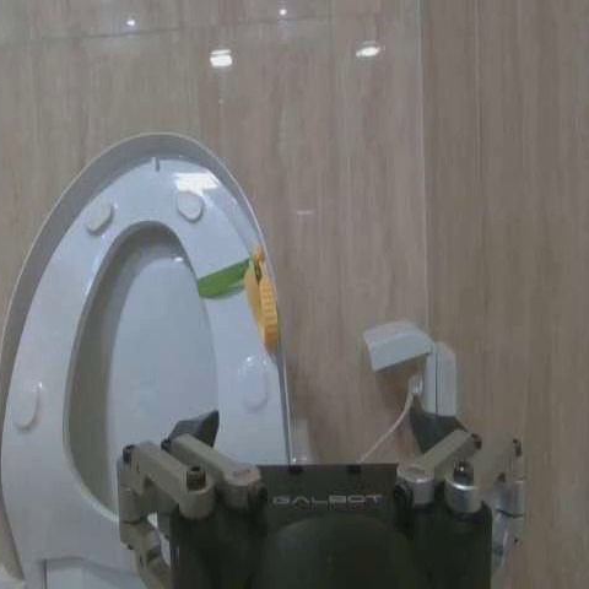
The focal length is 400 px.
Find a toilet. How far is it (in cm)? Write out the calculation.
Location: (140, 330)
Edge pixels: (1, 356), (284, 371)
Size in pixels = √((284 - 1)² + (371 - 356)²) = 283 px
Physical size ≈ 36.4 cm
Distance from the camera = focal length · physical size / size in pixels = 400 · 36.4 / 283 = 51.4 cm
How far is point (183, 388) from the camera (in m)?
0.55
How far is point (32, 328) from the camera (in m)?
0.52
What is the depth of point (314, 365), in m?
0.82
